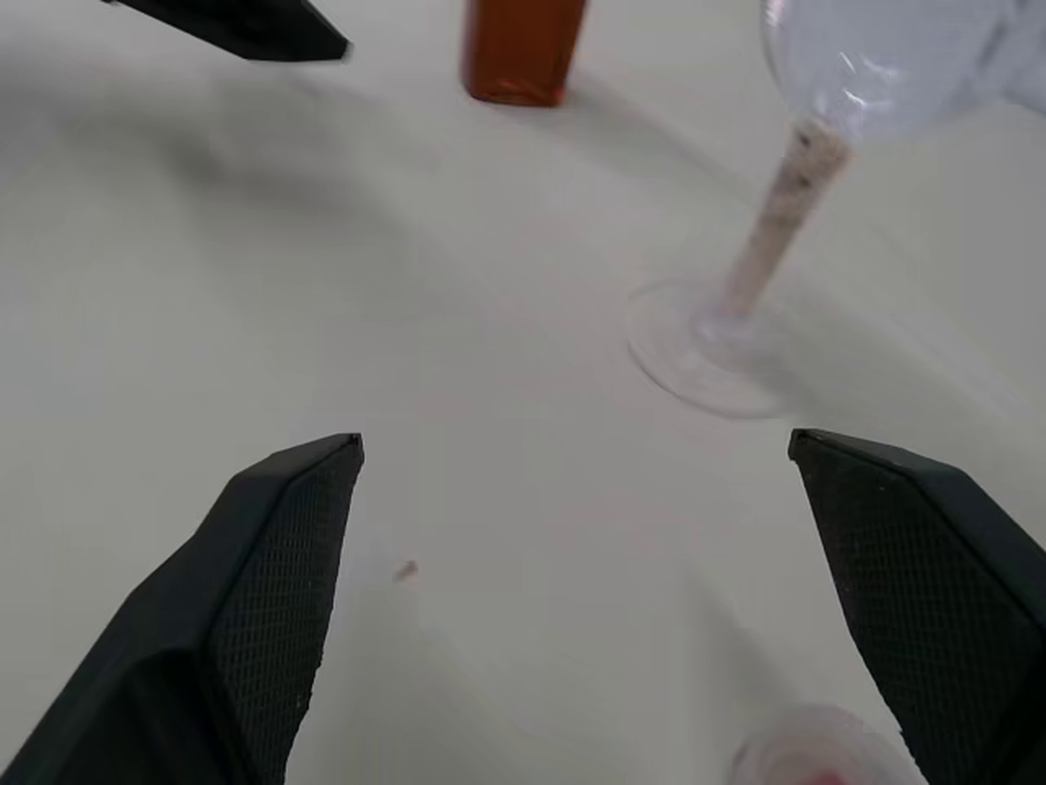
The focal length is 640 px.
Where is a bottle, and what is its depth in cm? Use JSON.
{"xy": [520, 41], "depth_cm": 30.1}
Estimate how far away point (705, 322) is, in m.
0.228
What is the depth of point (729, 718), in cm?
12.7
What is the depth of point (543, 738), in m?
0.118
